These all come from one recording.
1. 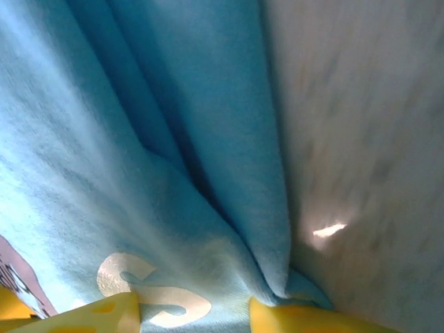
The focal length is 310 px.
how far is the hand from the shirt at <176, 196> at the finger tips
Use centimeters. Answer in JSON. {"answer_cm": 3.9}
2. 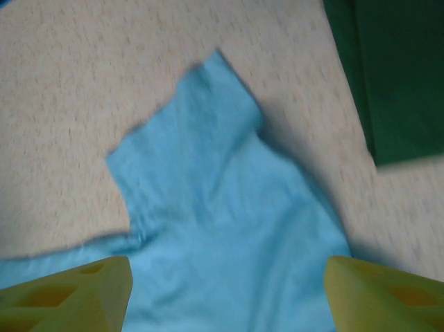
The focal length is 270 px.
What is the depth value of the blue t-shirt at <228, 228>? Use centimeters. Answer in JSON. {"answer_cm": 23.7}
